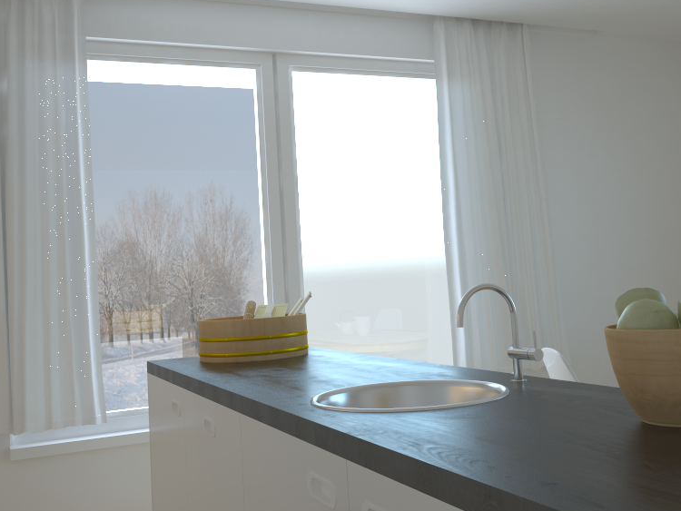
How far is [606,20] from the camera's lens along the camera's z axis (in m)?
4.86

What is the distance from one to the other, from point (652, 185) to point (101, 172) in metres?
3.51

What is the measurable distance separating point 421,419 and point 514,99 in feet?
12.4

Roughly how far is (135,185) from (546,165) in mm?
2486

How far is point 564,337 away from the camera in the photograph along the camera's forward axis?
4828mm

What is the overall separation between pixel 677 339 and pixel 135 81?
348 centimetres

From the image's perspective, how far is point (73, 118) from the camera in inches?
150

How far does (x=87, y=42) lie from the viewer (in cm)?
397

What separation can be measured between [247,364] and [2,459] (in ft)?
5.74

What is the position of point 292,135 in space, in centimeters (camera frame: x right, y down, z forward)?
(-26, -66, 439)

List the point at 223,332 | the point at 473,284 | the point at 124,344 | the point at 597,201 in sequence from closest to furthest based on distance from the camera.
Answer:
1. the point at 223,332
2. the point at 124,344
3. the point at 473,284
4. the point at 597,201

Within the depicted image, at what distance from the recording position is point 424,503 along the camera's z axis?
1.05 meters

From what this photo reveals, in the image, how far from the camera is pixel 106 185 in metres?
4.00

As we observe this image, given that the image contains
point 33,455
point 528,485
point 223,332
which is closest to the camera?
point 528,485

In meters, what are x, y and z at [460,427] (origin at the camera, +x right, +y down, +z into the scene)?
(0.19, 0.27, 1.27)

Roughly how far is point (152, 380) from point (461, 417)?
171cm

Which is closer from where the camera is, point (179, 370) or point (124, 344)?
point (179, 370)

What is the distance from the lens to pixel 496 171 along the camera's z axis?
4691 mm

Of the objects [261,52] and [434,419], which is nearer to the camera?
[434,419]

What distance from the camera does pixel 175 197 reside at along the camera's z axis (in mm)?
4134

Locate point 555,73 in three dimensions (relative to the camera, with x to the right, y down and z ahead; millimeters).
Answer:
(1367, -1161, 5025)

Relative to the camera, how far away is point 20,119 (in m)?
3.71

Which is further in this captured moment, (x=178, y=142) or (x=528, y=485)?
(x=178, y=142)
